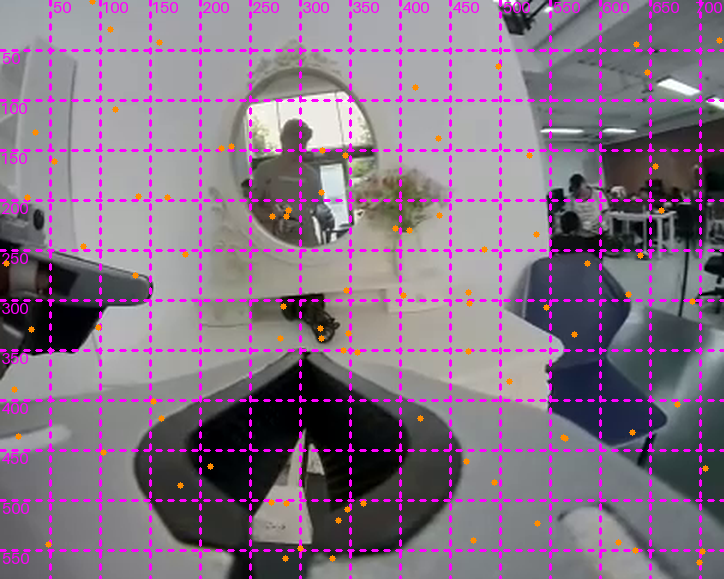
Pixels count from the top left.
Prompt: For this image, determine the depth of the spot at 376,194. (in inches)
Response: Looks like 25.3 inches.

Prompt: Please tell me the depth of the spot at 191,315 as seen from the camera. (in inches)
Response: I'd say 30.3 inches.

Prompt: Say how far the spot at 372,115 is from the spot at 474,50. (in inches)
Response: Best guess: 19.9 inches.

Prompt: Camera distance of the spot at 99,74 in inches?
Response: Estimated at 20.2 inches.

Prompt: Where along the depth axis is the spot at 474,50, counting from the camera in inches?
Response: Approximately 27.9 inches.

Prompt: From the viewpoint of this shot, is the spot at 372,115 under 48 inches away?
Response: Yes

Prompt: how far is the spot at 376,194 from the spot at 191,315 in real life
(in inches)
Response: Approximately 27.2 inches.

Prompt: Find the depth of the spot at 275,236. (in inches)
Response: Approximately 30.5 inches.

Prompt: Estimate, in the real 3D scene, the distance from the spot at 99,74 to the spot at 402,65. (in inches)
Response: approx 47.8 inches

